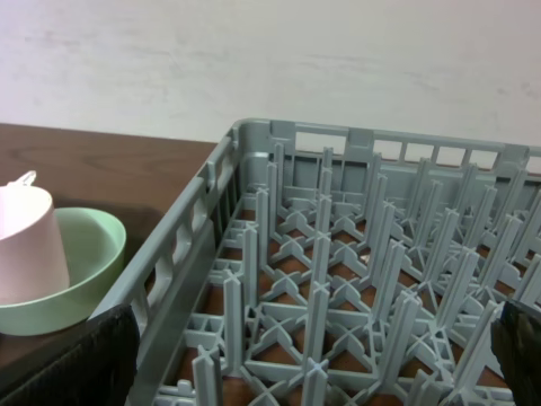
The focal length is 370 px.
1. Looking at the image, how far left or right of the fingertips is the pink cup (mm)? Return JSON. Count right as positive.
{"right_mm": -197}
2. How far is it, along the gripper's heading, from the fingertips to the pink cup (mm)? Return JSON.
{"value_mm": 127}
